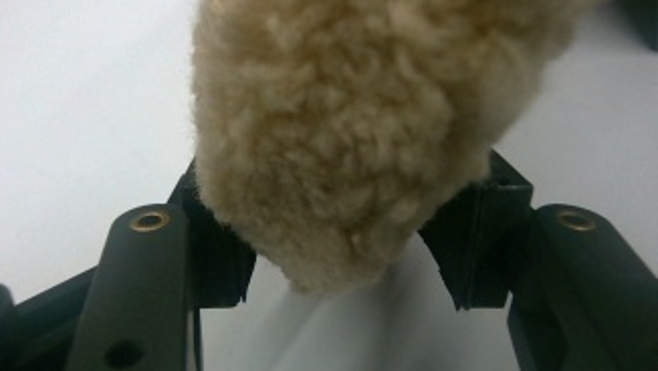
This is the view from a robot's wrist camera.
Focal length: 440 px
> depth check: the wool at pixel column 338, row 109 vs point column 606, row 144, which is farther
Point column 606, row 144.
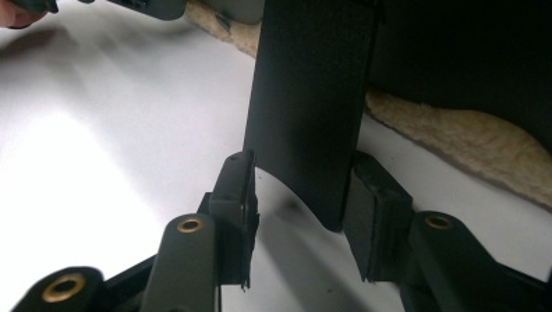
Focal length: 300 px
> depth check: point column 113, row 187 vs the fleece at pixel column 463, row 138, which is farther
Point column 113, row 187.
